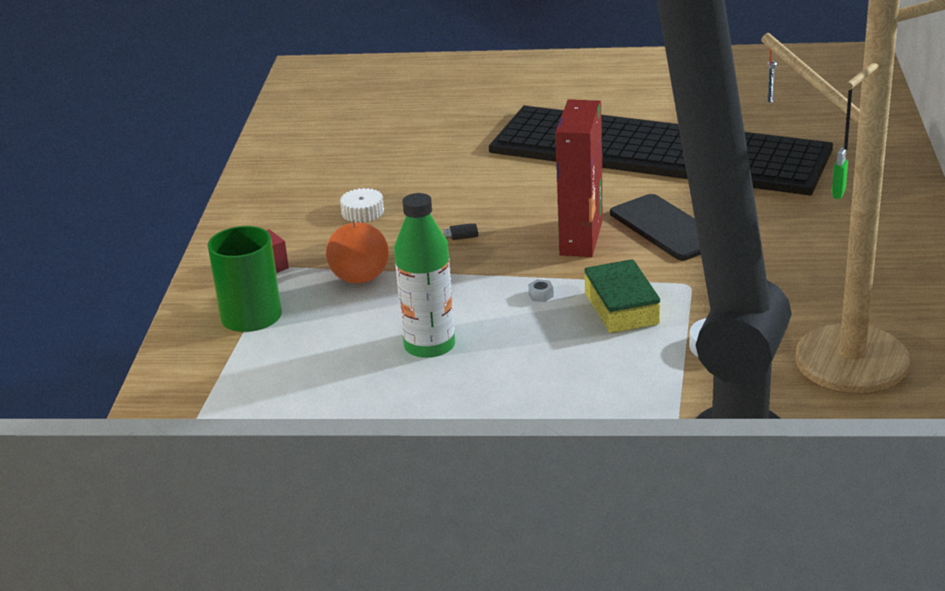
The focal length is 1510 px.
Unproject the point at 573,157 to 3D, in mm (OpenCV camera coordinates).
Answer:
(115, -157, 1723)

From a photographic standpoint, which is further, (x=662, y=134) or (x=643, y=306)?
(x=662, y=134)

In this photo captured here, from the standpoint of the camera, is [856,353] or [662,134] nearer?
[856,353]

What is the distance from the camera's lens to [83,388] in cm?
291.1

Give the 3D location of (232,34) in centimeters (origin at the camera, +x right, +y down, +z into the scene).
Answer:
(-70.2, -76.2, 441.5)

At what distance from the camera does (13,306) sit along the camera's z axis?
3.184 meters

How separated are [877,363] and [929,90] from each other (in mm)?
590

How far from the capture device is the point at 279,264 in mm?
1797

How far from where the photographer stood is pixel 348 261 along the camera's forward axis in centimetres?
172.8

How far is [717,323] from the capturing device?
1339mm

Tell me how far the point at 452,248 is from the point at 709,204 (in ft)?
1.895

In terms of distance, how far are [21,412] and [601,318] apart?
5.113 ft

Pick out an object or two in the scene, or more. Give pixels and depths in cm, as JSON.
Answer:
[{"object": "plug", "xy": [461, 231], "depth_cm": 183.8}, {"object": "box", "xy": [579, 177], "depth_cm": 173.5}]

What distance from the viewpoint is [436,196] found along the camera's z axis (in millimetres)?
1942

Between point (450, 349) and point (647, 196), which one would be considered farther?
point (647, 196)

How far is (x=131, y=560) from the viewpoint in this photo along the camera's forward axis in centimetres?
117.3

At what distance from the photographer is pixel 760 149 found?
6.459 feet

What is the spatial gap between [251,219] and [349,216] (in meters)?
0.128
